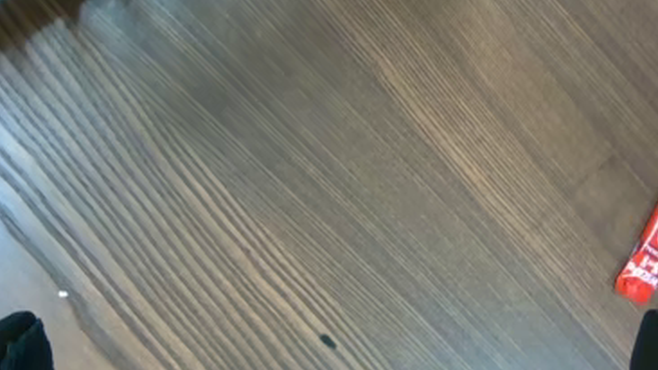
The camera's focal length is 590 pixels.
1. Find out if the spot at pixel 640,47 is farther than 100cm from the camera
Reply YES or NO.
NO
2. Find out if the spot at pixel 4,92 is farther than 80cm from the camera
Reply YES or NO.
NO
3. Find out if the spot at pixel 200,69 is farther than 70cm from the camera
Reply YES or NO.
NO
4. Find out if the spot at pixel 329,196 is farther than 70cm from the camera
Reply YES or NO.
NO
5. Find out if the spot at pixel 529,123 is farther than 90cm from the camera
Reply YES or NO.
NO
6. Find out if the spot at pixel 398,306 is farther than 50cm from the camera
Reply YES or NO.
NO
